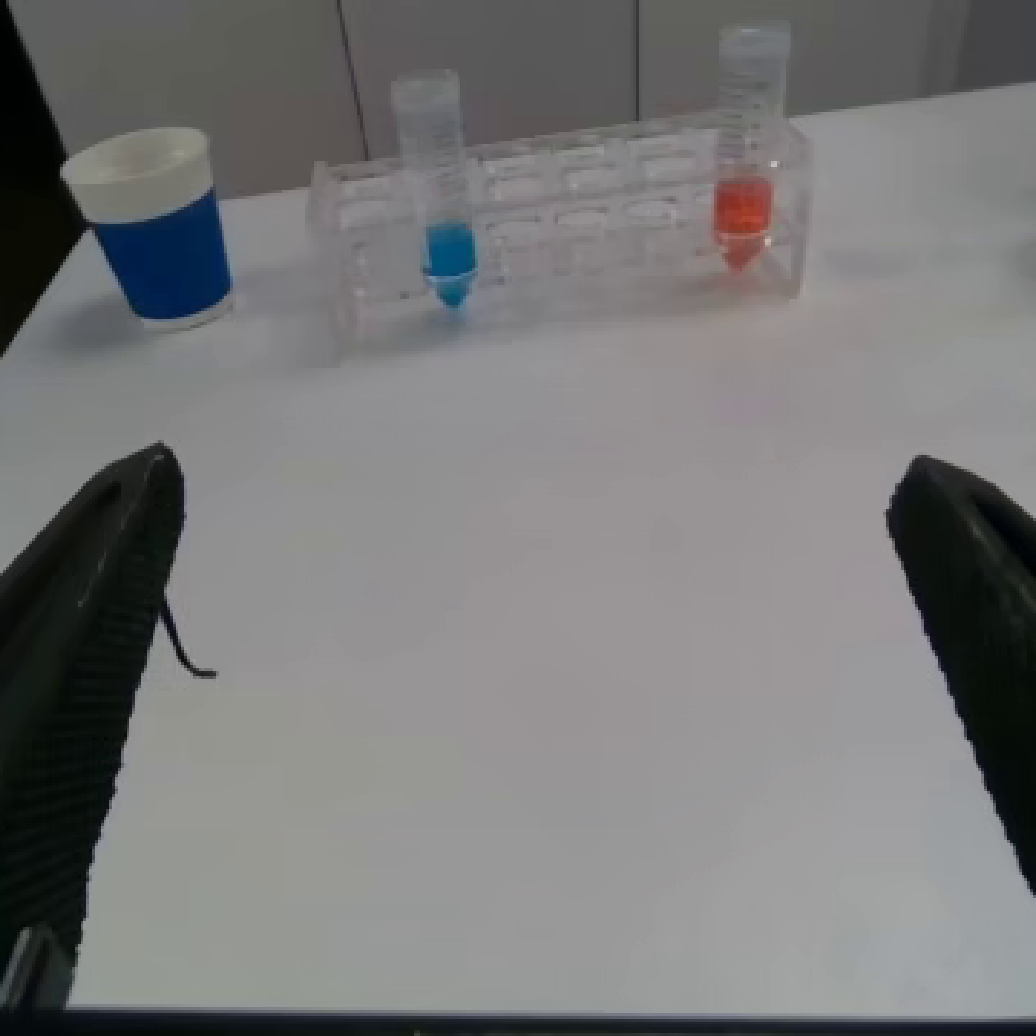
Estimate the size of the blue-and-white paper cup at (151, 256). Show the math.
Real span: about 10.7 cm
Endpoints: (131, 132), (163, 328)
Span in pixels = sqrt((163 - 131)^2 + (328 - 132)^2) = 199 px
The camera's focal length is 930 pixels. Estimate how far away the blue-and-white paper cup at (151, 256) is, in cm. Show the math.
Depth = focal length * real span / span in pixels = 930 * 10.7 / 199 = 50.0 cm
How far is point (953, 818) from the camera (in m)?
0.254
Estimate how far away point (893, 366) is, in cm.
40.9
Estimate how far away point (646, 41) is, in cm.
126.3
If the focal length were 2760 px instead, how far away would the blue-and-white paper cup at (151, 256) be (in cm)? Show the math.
Depth = focal length * real span / span in pixels = 2760 * 10.7 / 199 = 148.4 cm
